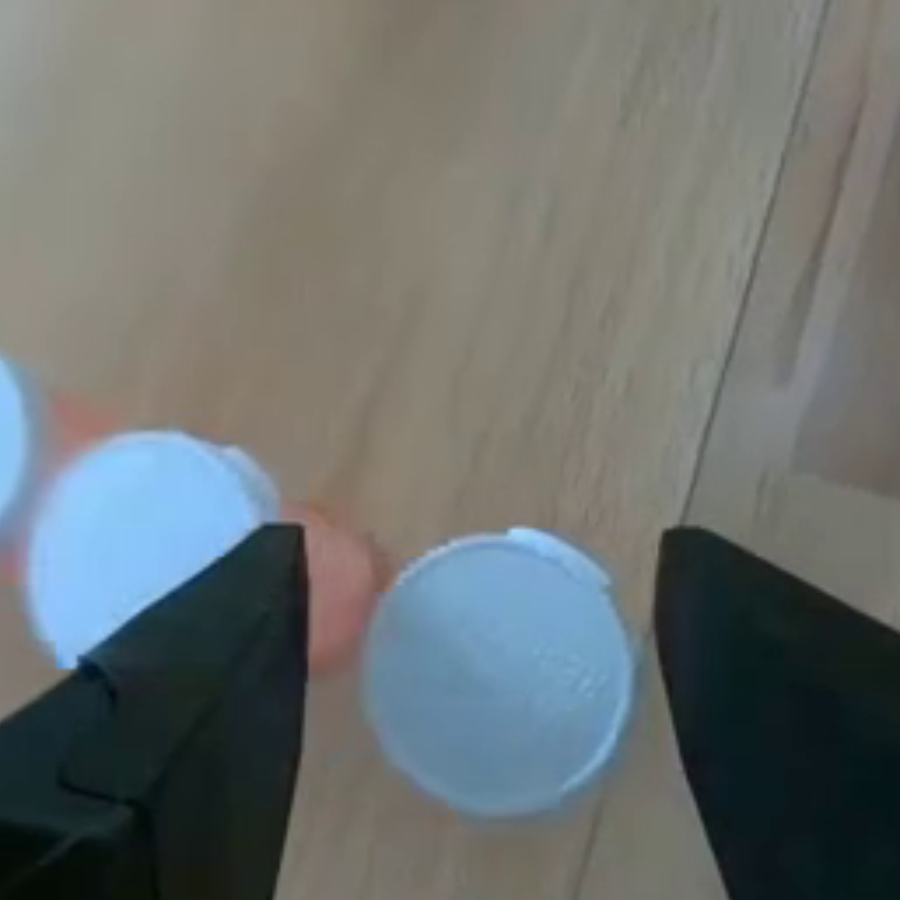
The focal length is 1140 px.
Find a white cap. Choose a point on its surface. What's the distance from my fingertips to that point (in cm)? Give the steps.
Where the fingertips would meet: pixel (504, 582), depth ≈ 11.0 cm
White cap: pixel (499, 653), depth ≈ 11.0 cm
Forward = object depth − fingertip depth = 11.0 − 11.0 = 0.0 cm
Right of the fingertips ≈ -0.1 cm
Down from the fingertips ≈ 0.7 cm
Distance = √(forward² + right² + down²) = √(0.0² + (-0.1)² + 0.7²) = 0.7 cm
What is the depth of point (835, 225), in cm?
32.2
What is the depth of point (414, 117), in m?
0.189
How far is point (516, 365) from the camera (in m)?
0.177
